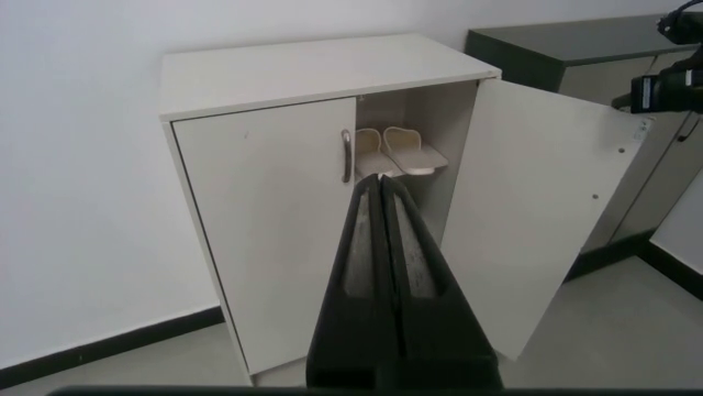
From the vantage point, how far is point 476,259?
29.19 inches

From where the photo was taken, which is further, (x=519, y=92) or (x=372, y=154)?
(x=372, y=154)

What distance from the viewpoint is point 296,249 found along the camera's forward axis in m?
0.61

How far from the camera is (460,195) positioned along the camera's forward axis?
707 millimetres

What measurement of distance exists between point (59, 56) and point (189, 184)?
12.43 inches

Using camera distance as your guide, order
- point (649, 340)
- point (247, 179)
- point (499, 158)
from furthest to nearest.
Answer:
point (649, 340) → point (499, 158) → point (247, 179)

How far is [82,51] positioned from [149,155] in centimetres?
19.6

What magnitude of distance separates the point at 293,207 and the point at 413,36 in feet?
1.46

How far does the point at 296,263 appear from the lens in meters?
0.63

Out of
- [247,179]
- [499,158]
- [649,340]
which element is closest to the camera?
[247,179]

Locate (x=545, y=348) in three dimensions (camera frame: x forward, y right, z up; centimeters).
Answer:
(102.5, 56.8, -41.6)

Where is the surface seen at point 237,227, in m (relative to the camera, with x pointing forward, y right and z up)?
(0.543, -0.169, -0.035)

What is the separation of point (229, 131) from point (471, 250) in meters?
0.53

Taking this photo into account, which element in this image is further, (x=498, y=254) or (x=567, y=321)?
(x=567, y=321)

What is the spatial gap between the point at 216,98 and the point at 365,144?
13.07 inches

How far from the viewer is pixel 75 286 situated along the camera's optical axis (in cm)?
77.2

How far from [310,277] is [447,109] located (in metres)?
0.41

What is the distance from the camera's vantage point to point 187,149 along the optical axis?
1.462ft

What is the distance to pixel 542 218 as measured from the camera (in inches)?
23.68

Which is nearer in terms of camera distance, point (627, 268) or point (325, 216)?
point (325, 216)

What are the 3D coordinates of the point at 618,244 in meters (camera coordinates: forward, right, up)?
(1.287, 0.983, -0.148)

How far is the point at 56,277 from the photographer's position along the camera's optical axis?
74.4 centimetres

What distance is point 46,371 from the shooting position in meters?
0.85
